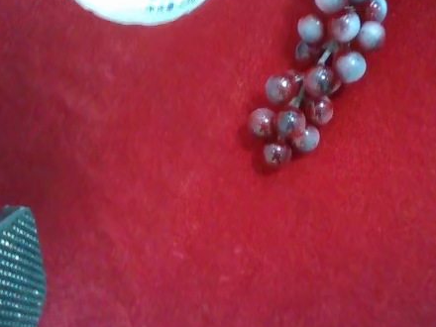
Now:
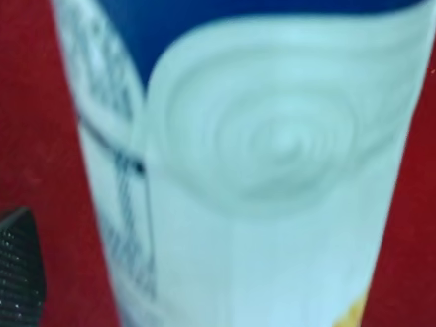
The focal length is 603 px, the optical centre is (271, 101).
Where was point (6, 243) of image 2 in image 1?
on the gripper
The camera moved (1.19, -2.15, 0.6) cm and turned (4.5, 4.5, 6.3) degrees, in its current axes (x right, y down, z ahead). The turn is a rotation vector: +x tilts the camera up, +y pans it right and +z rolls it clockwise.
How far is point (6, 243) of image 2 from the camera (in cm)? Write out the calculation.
Match in image 1: it moves with the camera, so can't triangulate
Estimated depth ≈ 10.7 cm
